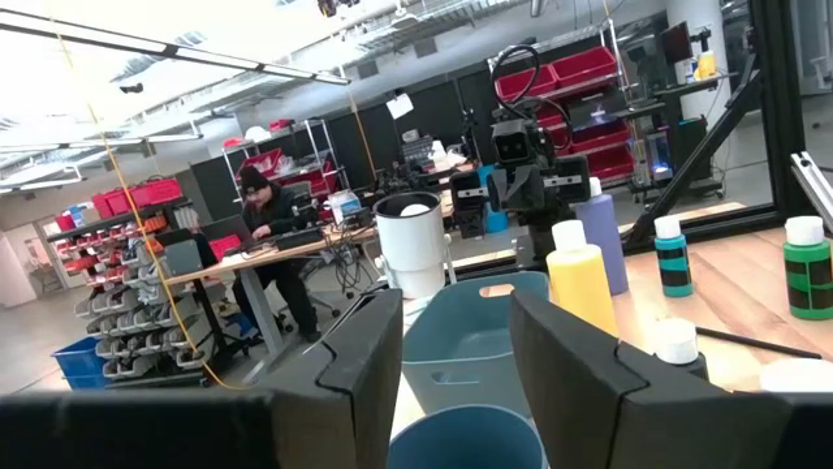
Exercise: find the lateral displacement from the fingertips to the dark blue cup seen at (470, 437). (Unit: centimeters) Format: JSON Count right as positive.
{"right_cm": 1.8}

how far ahead along the gripper direction is the dark blue cup seen at (470, 437)
(Unit: centimeters) Format: JSON
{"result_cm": 9.1}

Which direction along the image's vertical axis must the gripper shift to point at the dark blue cup seen at (470, 437)? Format: JSON
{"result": "down"}

